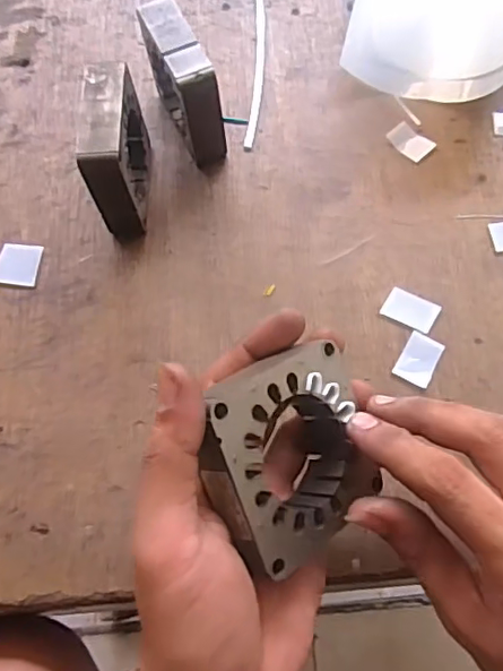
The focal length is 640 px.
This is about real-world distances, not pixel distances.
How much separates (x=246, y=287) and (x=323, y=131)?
0.13 m

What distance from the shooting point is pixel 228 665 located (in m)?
0.22

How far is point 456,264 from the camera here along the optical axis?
14.99 inches

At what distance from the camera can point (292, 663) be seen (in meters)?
0.26

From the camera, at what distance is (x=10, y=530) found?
34.0cm

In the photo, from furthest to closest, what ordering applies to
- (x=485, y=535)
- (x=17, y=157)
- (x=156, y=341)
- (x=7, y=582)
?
(x=17, y=157), (x=156, y=341), (x=7, y=582), (x=485, y=535)

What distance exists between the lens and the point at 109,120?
1.130 feet

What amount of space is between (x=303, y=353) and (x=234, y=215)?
0.538ft

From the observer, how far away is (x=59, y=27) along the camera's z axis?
47.6 centimetres

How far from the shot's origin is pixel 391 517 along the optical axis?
252 millimetres

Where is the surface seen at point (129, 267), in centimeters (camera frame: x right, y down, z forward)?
(-7.5, -4.2, 39.5)

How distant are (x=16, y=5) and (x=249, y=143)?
0.23 metres

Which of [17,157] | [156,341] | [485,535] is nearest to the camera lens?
[485,535]

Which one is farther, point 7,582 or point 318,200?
point 318,200

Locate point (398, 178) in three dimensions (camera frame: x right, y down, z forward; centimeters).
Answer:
(9.5, -10.2, 40.7)

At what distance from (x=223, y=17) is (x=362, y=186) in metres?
0.18

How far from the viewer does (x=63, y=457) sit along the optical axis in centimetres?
35.3

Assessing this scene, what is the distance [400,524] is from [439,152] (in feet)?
0.86

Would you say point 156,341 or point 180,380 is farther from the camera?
point 156,341

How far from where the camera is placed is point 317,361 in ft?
0.89

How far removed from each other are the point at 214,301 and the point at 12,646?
218 mm

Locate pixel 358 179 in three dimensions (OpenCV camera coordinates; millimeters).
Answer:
(70, -101, 408)

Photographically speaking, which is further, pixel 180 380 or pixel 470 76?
pixel 470 76
